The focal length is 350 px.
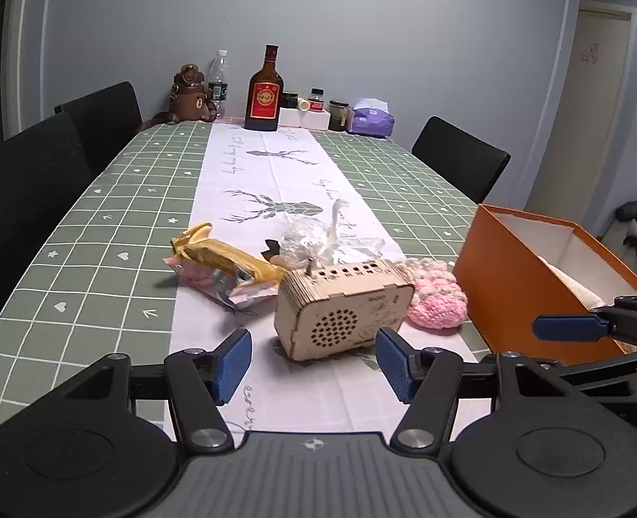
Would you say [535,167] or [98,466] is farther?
[535,167]

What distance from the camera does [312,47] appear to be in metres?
0.997

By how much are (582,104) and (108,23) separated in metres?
2.990

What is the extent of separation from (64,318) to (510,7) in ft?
5.442

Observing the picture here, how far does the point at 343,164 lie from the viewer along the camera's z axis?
0.807m

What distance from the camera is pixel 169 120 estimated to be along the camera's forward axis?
90.6 centimetres

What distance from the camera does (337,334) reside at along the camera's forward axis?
293 mm

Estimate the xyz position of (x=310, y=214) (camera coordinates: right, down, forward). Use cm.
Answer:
(-1.3, -6.8, 54.5)

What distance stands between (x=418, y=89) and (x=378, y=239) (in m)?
0.921

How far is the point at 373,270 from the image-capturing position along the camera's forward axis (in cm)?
30.5

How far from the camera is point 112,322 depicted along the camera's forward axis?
286 millimetres

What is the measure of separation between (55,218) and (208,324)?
12.38 inches

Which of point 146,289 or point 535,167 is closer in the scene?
point 146,289

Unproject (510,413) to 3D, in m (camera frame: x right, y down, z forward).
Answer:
(0.041, 0.033, 0.063)

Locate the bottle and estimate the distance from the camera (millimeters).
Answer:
[265,94], 900 millimeters

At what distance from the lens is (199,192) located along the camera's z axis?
0.548 meters

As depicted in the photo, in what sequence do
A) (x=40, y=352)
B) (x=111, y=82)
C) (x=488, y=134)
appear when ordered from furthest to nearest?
(x=488, y=134), (x=111, y=82), (x=40, y=352)

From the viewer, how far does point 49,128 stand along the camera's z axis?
412 millimetres

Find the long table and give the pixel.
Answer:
(90, 238)

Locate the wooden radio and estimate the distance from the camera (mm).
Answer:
[343,314], 280 mm
